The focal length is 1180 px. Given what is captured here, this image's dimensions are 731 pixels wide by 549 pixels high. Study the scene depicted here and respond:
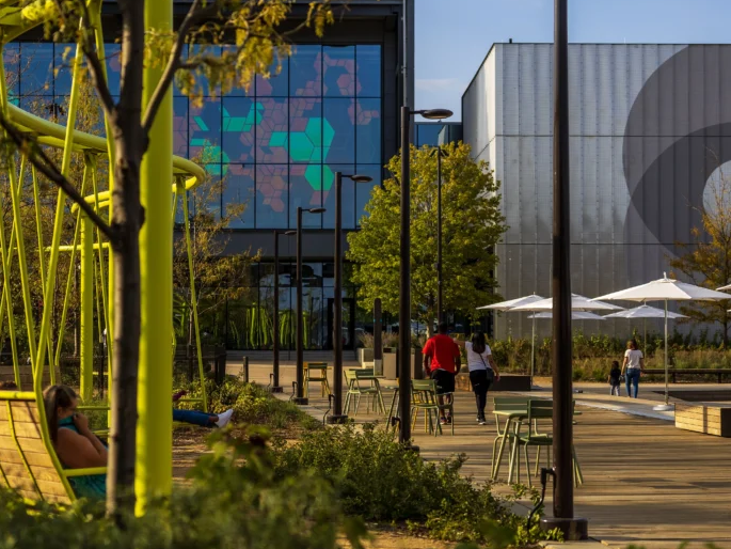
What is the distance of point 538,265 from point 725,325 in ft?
29.4

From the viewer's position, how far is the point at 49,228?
877 inches

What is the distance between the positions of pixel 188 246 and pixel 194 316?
8.24ft

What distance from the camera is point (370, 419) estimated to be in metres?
20.5

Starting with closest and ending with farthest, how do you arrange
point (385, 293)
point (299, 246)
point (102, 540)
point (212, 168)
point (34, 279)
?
point (102, 540), point (34, 279), point (299, 246), point (385, 293), point (212, 168)

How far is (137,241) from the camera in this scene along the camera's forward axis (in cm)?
499

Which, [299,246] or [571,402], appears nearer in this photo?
[571,402]

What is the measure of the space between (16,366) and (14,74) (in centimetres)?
1365

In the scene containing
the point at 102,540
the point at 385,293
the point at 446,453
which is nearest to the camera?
the point at 102,540

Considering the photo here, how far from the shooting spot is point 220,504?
395 cm

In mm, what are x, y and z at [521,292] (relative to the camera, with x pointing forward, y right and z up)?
(45547, 6007, -678)

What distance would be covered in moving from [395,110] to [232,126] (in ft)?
23.4

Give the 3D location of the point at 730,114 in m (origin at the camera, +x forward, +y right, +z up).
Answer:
(45.48, 14.09, 6.16)

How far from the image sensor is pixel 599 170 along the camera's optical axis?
1781 inches

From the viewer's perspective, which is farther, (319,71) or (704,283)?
(319,71)

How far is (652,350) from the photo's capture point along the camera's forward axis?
39.8 metres

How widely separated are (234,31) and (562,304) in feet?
12.1

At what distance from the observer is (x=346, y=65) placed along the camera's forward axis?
168 feet

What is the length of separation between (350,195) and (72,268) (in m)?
40.8

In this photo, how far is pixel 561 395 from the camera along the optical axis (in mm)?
8577

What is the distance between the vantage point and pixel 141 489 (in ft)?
19.7

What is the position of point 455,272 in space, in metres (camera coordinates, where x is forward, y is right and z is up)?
(40.59, 3.08, 0.06)

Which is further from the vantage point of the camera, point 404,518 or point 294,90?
point 294,90
